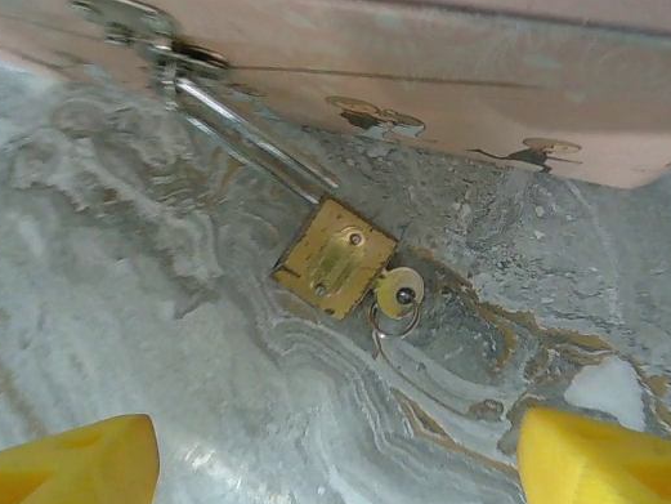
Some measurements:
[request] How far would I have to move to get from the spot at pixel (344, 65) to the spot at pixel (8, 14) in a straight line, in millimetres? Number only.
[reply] 86
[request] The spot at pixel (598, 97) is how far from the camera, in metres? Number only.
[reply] 0.084
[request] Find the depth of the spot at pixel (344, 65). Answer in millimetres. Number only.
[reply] 97
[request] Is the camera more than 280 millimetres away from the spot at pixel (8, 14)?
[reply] Nope.
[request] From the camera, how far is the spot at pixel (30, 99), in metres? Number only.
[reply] 0.189
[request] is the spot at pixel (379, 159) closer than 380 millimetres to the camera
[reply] Yep.
